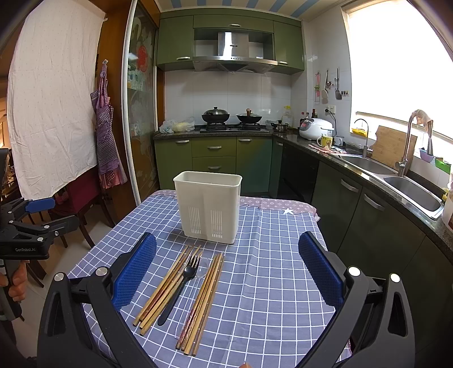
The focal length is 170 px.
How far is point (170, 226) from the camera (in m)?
0.468
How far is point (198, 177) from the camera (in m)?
0.406
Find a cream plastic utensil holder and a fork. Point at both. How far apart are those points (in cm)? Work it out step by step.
Cream plastic utensil holder: at (208, 197), depth ≈ 35.8 cm
Fork: at (189, 272), depth ≈ 32.2 cm
Gap across the image ≈ 15.9 cm
Depth gap = 35.8 - 32.2 = 3.6 cm
Distance = √(gap across the image² + depth gap²) = √(15.9² + 3.6²) = 16.3 cm
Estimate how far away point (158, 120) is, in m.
1.857
